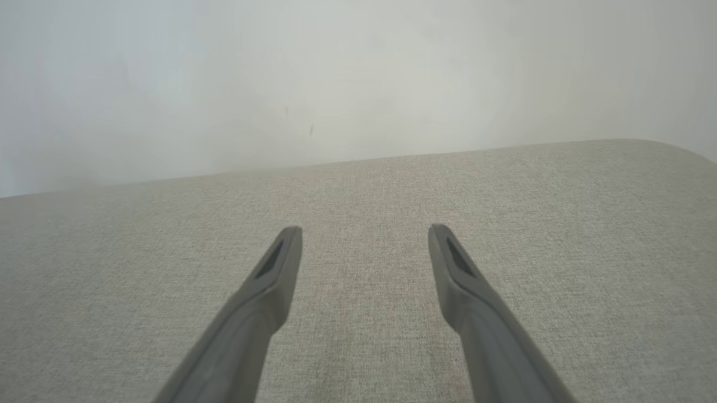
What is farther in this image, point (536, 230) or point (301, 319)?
point (536, 230)

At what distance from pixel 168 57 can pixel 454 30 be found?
420 mm

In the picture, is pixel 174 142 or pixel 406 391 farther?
pixel 174 142

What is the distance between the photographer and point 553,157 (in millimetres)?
320

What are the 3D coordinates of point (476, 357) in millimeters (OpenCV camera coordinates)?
(27, 36, 68)

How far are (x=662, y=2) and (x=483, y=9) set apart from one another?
24.0cm

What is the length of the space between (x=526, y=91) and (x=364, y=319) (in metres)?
0.453

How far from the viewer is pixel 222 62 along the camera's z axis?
1.633 feet

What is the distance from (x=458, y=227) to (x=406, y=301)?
0.079 metres

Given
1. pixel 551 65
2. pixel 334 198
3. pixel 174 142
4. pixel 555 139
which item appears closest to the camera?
pixel 334 198

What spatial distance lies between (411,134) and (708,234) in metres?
0.384

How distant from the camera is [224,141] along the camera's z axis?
55.7cm

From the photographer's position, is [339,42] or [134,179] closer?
[339,42]

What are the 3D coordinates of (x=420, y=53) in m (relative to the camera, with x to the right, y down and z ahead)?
(0.089, -0.211, 0.465)

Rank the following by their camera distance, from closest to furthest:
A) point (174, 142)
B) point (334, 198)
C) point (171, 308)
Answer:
point (171, 308) → point (334, 198) → point (174, 142)

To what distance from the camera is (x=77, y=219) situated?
32.7 cm

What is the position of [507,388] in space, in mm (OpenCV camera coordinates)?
(29, 36, 57)

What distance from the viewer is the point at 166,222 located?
11.48 inches

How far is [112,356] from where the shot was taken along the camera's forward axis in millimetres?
172

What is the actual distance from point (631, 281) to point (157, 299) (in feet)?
0.950

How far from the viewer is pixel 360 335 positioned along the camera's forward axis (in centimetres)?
16.2

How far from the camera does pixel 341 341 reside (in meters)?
0.161

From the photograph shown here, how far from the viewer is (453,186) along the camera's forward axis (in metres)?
0.285
